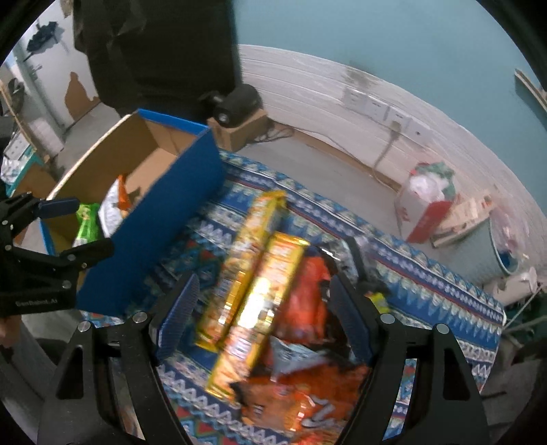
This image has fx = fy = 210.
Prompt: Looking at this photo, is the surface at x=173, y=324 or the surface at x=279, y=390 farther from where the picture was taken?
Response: surface at x=279, y=390

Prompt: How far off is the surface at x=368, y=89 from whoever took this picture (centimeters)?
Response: 54.6

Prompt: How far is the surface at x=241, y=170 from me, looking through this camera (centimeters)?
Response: 35.3

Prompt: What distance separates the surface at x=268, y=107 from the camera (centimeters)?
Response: 90.4

